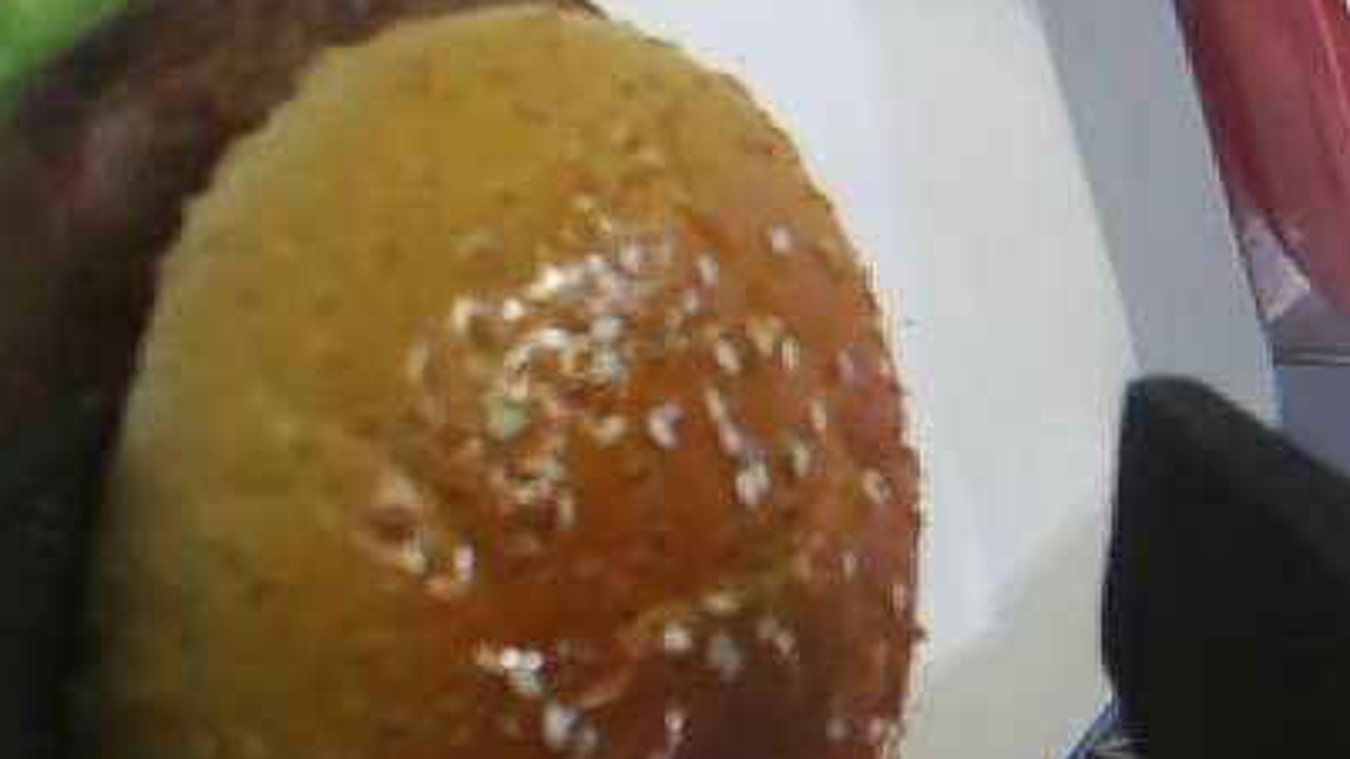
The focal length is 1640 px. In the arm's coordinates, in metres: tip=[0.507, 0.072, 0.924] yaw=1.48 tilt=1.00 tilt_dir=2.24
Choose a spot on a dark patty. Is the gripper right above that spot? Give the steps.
Dark patty: at (179, 99)
Spot straight below the gripper: (629, 564)
Offset right in the image ≈ -0.018 m
Offset up in the image ≈ 0.039 m
Image right, in the arm's axes = (cos(yaw), sin(yaw)) = (cos(1.48), sin(1.48)) = (0.091, 0.996)
Image up, in the arm's axes = (-sin(yaw), cos(yaw)) = (-0.996, 0.091)
Move = offset right × image right + offset up × image up = -0.018 × (0.091, 0.996) + 0.039 × (-0.996, 0.091) = (-0.040, -0.014) m
New position = tip + move = (0.507, 0.072) + (-0.040, -0.014) = (0.467, 0.058) m
Length of the move = √((-0.040)² + (-0.014)²) = 0.042 m
Lined up (within 0.02 m)? 0.042 ≥ 0.02, so no
